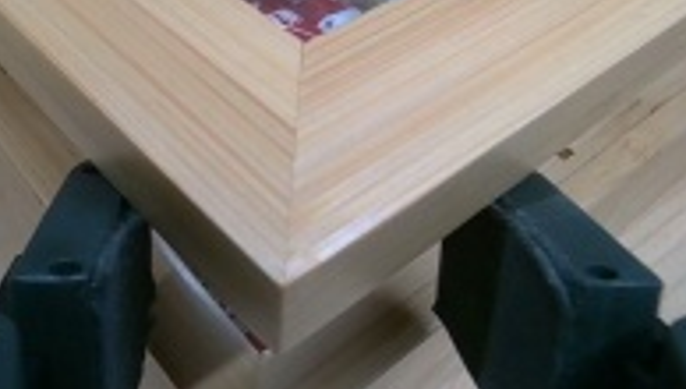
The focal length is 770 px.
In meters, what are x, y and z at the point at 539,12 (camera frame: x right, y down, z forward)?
(0.021, -0.020, 0.089)

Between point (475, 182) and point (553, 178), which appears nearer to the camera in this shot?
point (475, 182)

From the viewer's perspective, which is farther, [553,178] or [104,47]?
[553,178]

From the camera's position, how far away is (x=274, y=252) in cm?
6.3

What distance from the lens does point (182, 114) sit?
7.1 cm

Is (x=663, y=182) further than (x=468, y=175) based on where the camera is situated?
Yes

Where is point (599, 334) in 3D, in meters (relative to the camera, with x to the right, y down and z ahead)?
(0.022, 0.012, 0.074)

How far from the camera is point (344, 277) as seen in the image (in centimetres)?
6.9

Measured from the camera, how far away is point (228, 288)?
0.226 feet

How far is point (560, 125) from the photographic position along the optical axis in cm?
8.6

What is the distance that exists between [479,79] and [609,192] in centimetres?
6.0

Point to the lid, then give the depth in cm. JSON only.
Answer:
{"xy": [394, 76], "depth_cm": 7.9}

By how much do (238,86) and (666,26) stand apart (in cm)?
4.9

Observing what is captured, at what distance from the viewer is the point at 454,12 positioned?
0.087 meters

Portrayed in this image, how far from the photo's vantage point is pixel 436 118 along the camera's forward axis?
0.076 meters

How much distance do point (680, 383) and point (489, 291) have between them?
0.023 meters

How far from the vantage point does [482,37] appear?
85mm
